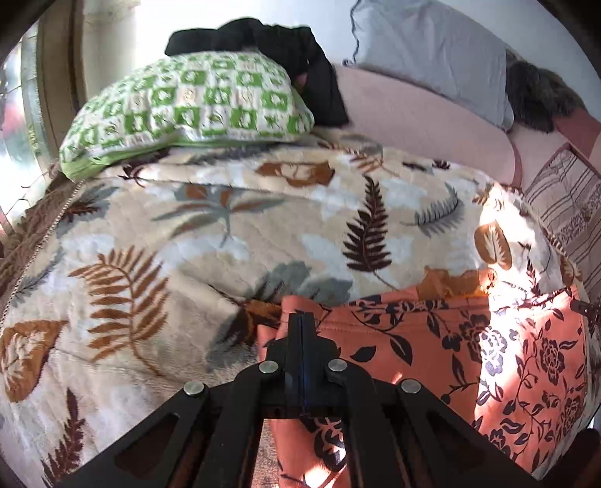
When the surface at x=392, y=347 and the surface at x=457, y=261 are compared by camera distance, the farther is the surface at x=457, y=261.
Of the surface at x=313, y=372 and the surface at x=446, y=278, the camera is closer to the surface at x=313, y=372.
Of the pair the surface at x=395, y=269 and the surface at x=265, y=110, the one farther out is the surface at x=265, y=110.
The distance between the lens and the surface at x=419, y=185 is 41.7 cm.
